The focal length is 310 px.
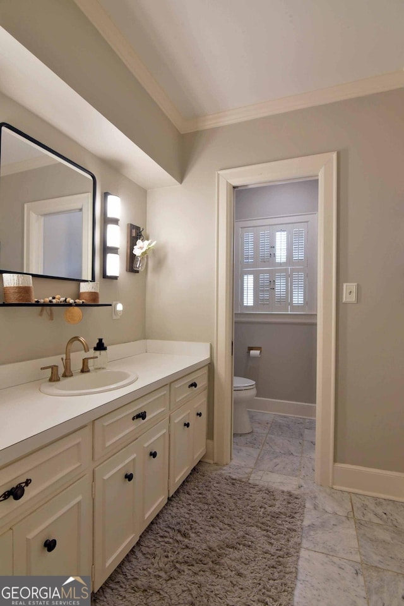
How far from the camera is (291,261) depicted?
340cm

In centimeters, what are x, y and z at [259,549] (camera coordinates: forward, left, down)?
(152, -28, 120)

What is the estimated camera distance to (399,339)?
6.35 ft

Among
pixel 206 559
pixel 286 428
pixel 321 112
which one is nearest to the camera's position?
pixel 206 559

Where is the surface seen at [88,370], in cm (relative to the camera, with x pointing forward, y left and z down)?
(173, 63, 37)

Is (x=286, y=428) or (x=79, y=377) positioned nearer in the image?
(x=79, y=377)

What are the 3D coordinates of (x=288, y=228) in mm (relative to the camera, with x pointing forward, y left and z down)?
(3400, -940, -813)

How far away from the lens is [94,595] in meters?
1.25

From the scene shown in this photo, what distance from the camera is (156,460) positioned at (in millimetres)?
1611

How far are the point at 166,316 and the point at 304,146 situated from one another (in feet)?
5.19

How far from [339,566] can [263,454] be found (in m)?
1.10

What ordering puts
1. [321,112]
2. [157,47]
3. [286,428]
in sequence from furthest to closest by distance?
[286,428], [321,112], [157,47]

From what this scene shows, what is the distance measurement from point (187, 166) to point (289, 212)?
142 centimetres

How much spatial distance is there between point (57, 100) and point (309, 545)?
8.05 ft

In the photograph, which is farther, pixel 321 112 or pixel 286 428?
pixel 286 428

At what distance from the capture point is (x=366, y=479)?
1.99 m

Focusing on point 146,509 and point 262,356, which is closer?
point 146,509

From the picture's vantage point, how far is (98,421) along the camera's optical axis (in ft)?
3.95

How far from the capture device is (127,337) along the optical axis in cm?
233

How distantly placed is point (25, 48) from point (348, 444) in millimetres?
2624

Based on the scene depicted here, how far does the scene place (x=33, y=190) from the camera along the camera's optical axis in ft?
5.09

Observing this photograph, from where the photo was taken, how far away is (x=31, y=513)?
0.93m

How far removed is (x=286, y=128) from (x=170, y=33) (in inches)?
37.7
